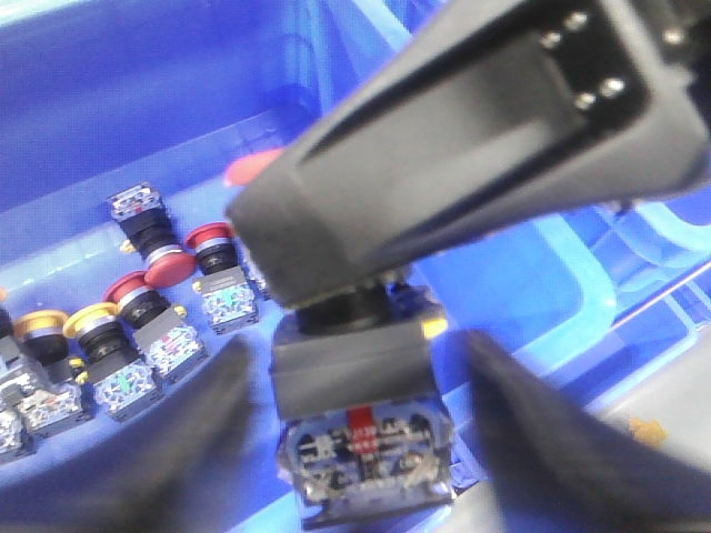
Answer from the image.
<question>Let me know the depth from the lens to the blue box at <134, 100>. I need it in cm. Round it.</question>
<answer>approximately 41 cm</answer>
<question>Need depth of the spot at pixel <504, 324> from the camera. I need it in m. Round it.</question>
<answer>approximately 0.35 m</answer>
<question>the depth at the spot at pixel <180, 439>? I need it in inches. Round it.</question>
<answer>approximately 3 in</answer>
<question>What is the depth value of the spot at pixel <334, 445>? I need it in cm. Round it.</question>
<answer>approximately 12 cm</answer>
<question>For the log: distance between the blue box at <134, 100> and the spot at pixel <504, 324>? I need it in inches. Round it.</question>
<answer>approximately 12 in</answer>
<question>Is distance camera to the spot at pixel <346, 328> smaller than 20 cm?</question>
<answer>yes</answer>
